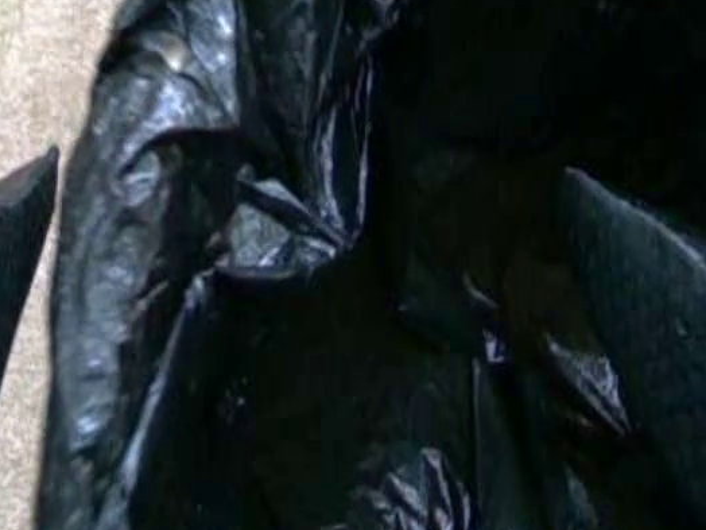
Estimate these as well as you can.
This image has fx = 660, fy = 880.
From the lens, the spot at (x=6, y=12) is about 37 cm away.
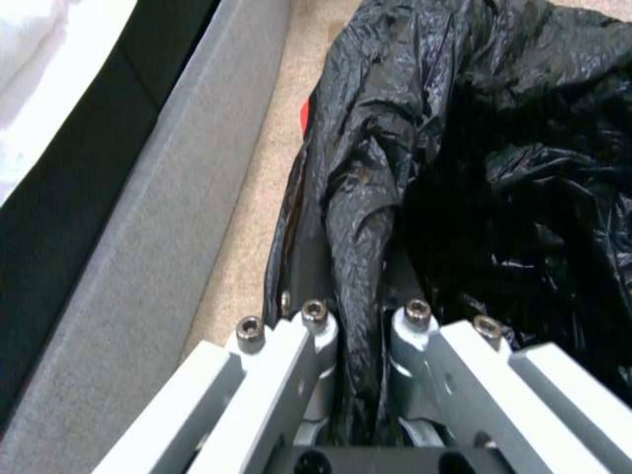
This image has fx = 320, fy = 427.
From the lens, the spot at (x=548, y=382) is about 7 cm away.
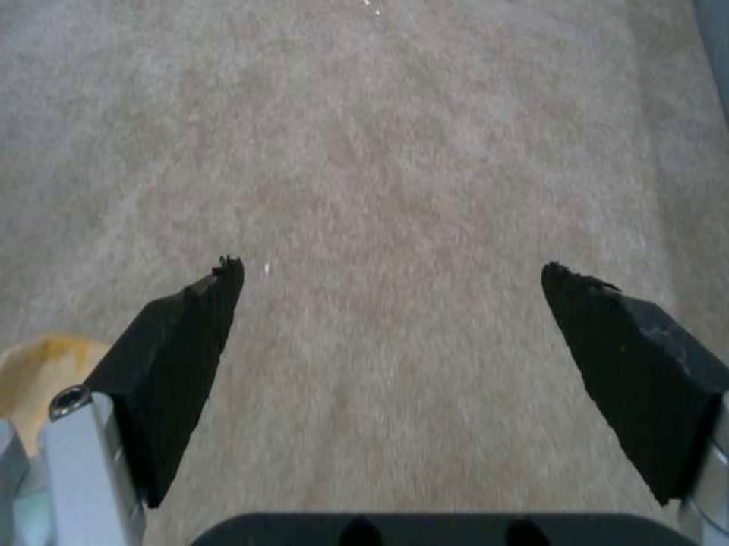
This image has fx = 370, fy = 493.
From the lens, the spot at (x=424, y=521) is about 5 cm away.
